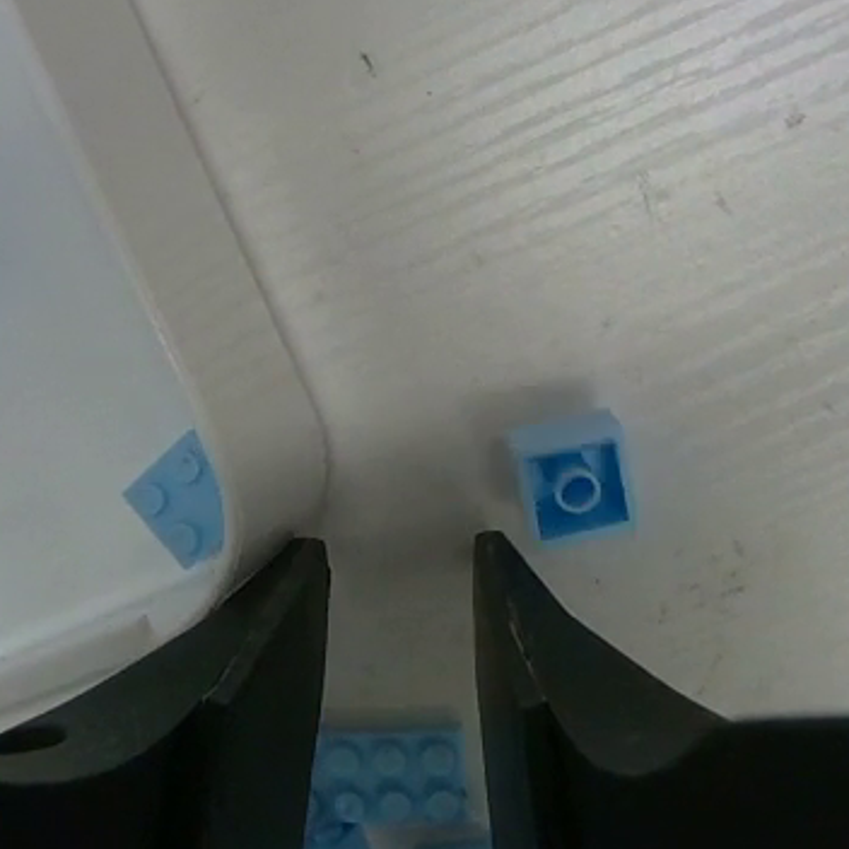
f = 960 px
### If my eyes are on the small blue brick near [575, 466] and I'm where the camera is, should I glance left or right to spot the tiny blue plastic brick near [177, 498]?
left

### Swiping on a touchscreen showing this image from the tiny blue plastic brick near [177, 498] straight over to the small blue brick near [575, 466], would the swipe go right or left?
right

